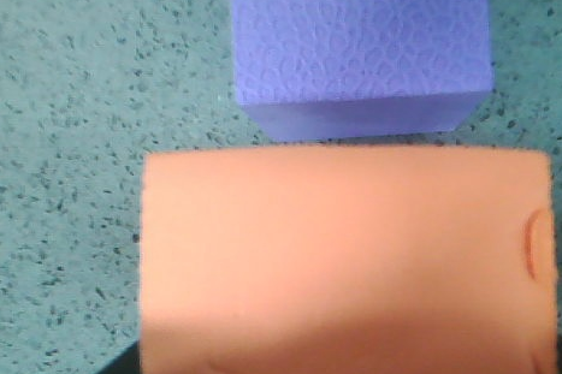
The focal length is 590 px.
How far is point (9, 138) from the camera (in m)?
0.20
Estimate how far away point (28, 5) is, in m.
0.20
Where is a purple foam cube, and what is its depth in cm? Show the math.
Location: (362, 40)
Edges: (234, 44), (487, 31)
Size in pixels = sqrt((487 - 234)**2 + (44 - 31)**2) = 253 px
True size ~ 5.9 cm
Distance from the camera = focal length * true size / size in pixels = 590 * 5.9 / 253 = 13.8 cm
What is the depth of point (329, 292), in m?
0.08
